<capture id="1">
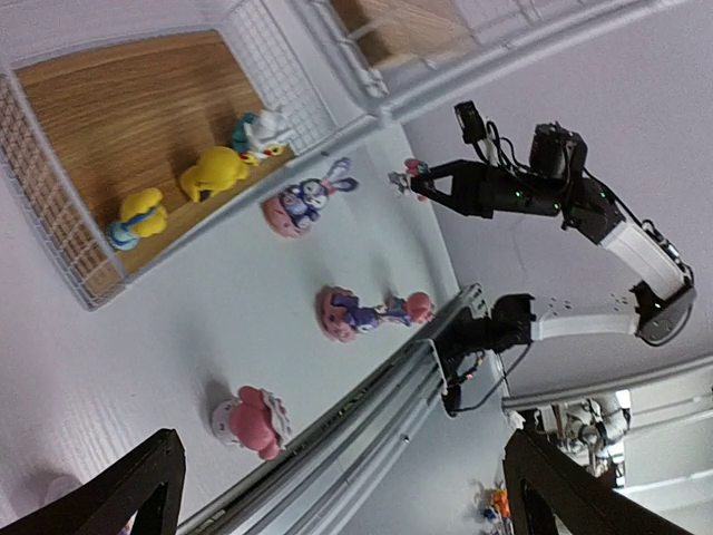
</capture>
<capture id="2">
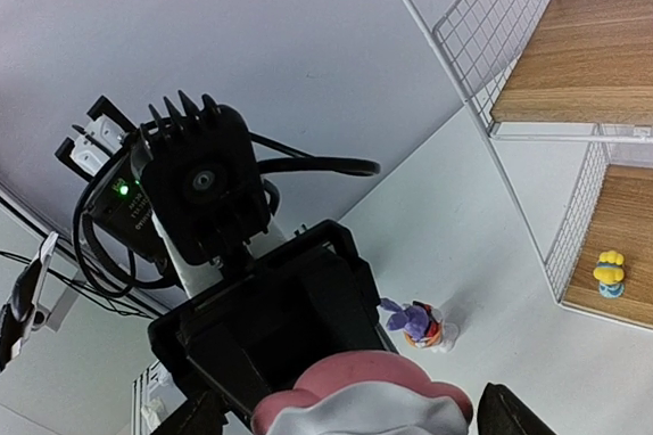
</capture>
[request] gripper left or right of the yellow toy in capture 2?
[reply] left
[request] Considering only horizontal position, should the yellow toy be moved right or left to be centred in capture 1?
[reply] right
